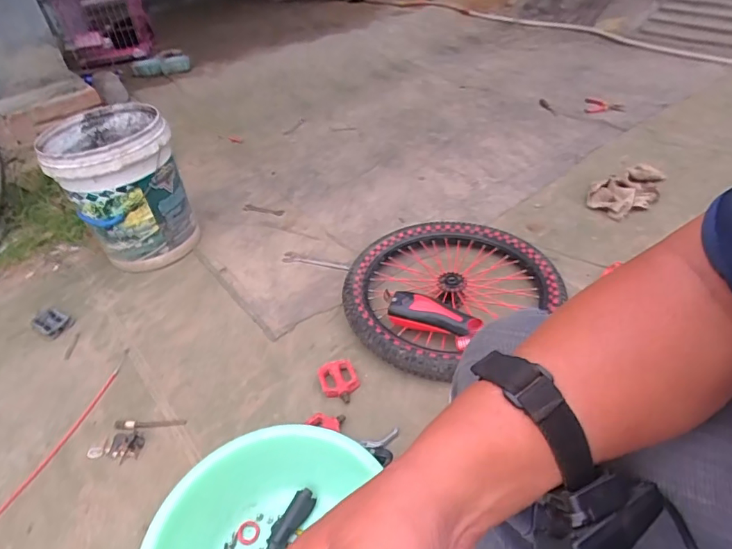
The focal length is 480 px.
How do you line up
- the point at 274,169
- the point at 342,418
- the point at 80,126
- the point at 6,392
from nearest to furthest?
the point at 342,418
the point at 6,392
the point at 80,126
the point at 274,169

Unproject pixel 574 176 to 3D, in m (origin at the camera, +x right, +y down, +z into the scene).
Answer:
(0.597, -0.281, 1.361)

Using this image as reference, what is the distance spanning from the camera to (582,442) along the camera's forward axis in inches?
10.02

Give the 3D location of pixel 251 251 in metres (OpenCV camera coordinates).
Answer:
(-0.333, -0.065, 1.379)

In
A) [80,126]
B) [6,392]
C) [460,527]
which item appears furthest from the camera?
[80,126]

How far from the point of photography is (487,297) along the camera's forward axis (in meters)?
1.066

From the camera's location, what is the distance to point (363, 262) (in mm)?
1166

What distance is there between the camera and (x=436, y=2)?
245.5 cm

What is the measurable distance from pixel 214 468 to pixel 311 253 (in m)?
0.731

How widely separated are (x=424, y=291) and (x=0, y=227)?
4.317 ft

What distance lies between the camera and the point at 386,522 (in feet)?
0.717

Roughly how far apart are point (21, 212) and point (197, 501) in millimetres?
1257

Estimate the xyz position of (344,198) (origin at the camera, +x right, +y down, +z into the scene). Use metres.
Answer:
(-0.070, -0.243, 1.524)

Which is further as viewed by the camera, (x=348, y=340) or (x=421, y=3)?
(x=421, y=3)

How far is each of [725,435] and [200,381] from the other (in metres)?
0.931

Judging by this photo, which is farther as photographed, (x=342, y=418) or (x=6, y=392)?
(x=6, y=392)

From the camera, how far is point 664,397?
25.4 centimetres

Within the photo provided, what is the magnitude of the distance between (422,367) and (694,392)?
2.264 feet

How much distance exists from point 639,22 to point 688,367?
6.420 ft

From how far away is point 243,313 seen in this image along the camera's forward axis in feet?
3.798

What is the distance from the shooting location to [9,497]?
32.89 inches

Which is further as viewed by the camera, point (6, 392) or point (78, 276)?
point (78, 276)

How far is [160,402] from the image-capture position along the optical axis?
981 mm
